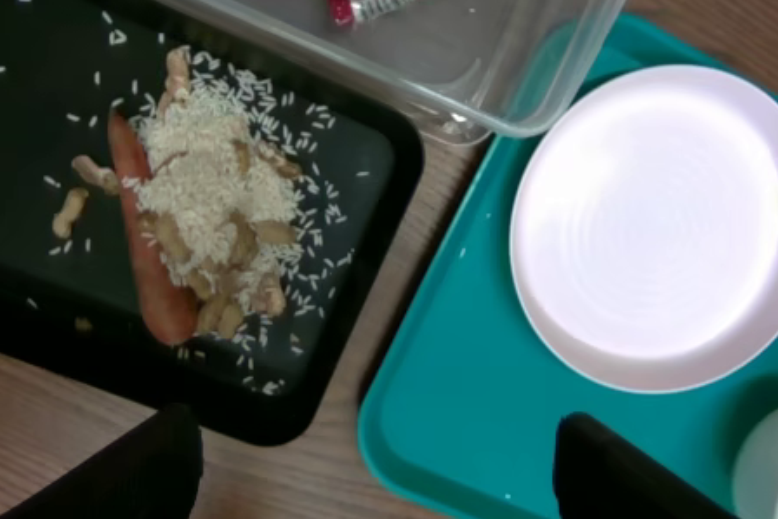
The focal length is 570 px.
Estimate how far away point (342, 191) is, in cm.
31.6
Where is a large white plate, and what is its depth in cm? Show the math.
Location: (665, 228)
Edge pixels: (666, 66), (666, 391)
Size in the image = 391 − 66 = 325 px
True size ≈ 18.7 cm
Distance from the camera = focal length × true size / size in the image = 570 × 18.7 / 325 = 32.8 cm
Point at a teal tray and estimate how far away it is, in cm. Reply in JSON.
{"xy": [473, 393], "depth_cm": 34.1}
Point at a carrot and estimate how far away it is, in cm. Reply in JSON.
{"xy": [167, 309], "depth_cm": 29.2}
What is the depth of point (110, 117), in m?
0.29
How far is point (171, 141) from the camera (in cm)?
29.7
